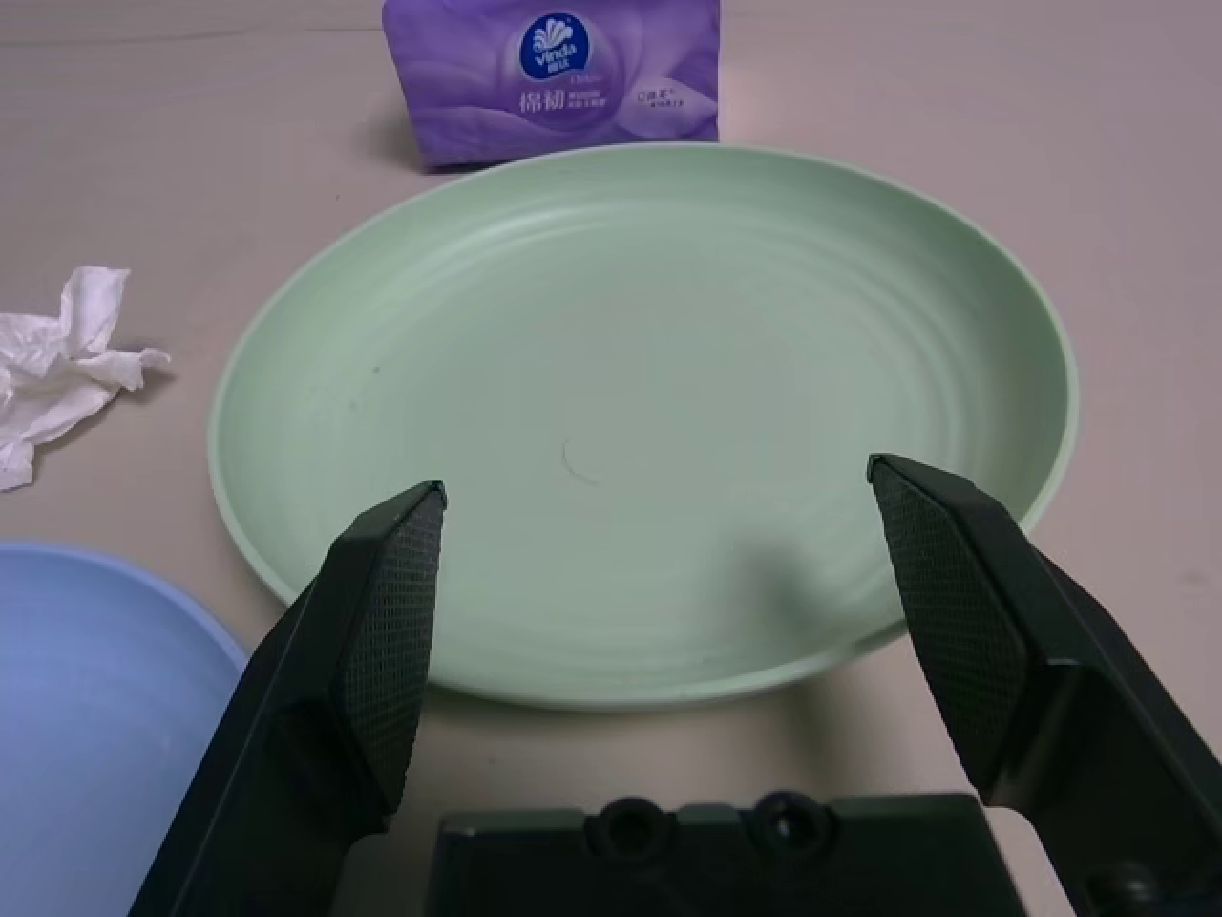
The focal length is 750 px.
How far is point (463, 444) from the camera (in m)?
0.195
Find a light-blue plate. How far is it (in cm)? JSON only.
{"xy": [86, 709], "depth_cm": 14.7}
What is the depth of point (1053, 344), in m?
0.173
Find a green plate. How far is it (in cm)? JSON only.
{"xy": [650, 409], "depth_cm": 20.4}
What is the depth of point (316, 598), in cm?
9.3
